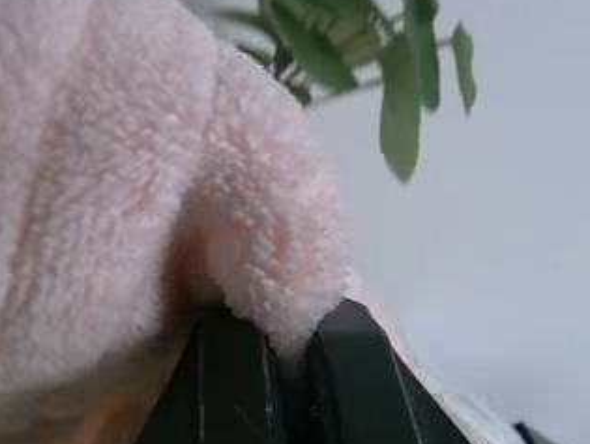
Question: Could you check if pixel <29, 2> is closer to the camera than 43 millimetres?
Answer: no

Question: For my depth test, please say which of pixel <152, 12> and pixel <265, 2> is the farther object.
Answer: pixel <265, 2>

Question: Compute the norm of the vector from pixel <265, 2> to pixel <152, 12>. Answer in mm.
Answer: 360 millimetres

Question: how far apart pixel <293, 253> and pixel <218, 238>
Answer in mm.
Answer: 8 millimetres

Question: how far between pixel <182, 163> and pixel <38, 81>
Answer in mm.
Answer: 16 millimetres

Question: Say the depth of pixel <38, 81>. Answer in mm.
Answer: 68 millimetres

Question: How far back from the lens is pixel <182, 163> in mm?
Answer: 74 millimetres

